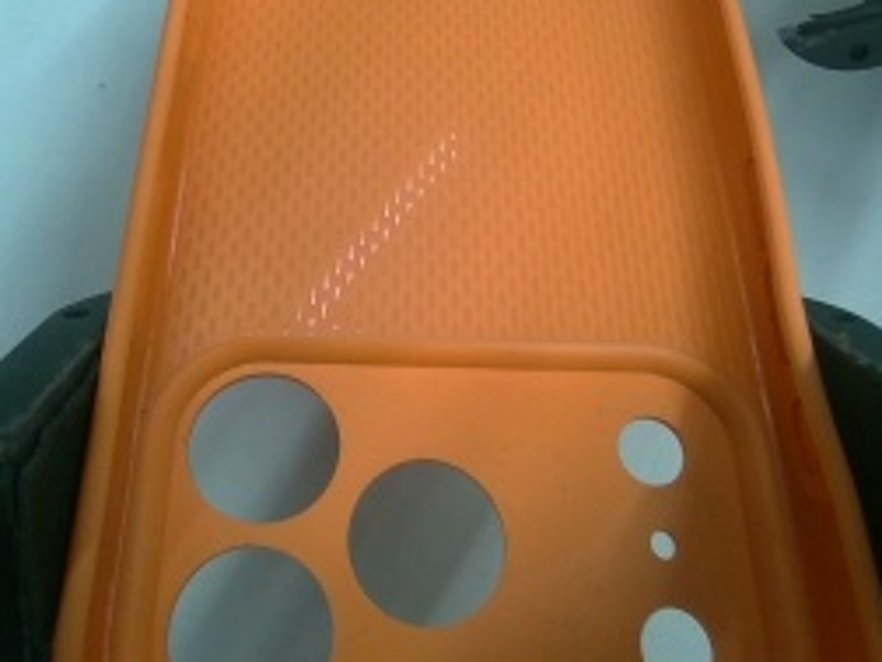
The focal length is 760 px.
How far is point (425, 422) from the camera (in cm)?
7.7
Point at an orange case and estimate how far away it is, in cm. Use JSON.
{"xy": [456, 215], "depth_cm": 8.7}
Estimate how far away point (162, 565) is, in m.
0.072
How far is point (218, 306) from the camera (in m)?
0.081
